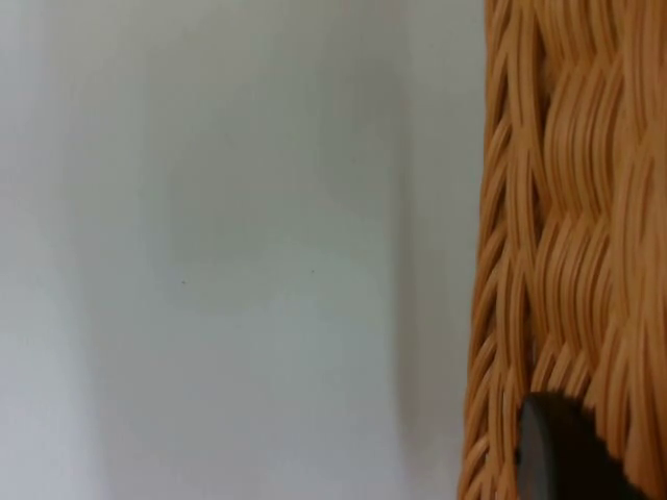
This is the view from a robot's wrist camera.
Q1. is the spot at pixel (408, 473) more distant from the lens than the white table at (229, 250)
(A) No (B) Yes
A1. (B)

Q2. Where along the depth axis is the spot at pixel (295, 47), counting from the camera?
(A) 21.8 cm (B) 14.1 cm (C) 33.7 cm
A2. (A)

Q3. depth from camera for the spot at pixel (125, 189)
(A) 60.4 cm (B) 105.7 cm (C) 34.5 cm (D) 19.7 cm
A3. (D)

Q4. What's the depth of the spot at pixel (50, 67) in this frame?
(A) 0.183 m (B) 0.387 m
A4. (A)

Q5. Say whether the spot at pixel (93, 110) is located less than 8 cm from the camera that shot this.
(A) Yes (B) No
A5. (B)

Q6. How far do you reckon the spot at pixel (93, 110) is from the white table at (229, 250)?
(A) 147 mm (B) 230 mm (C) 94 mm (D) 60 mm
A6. (D)

